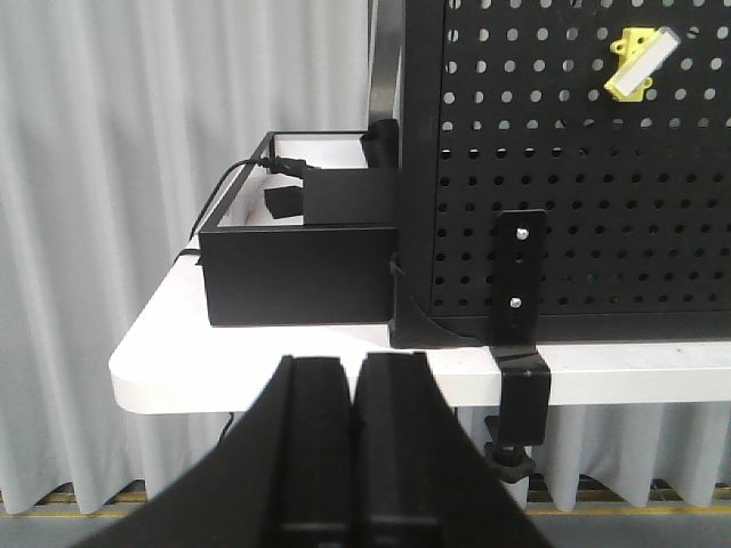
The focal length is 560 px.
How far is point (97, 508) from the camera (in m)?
1.30
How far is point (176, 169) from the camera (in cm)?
106.1
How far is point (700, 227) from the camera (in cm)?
34.1
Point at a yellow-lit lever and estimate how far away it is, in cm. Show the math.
Location: (643, 48)
Edges: (612, 94), (655, 29)
Size in the image = sqrt((655 - 612)^2 + (94 - 29)^2) = 78 px
True size: about 4.1 cm
Distance from the camera = focal length * true size / size in the image = 560 * 4.1 / 78 = 29.4 cm
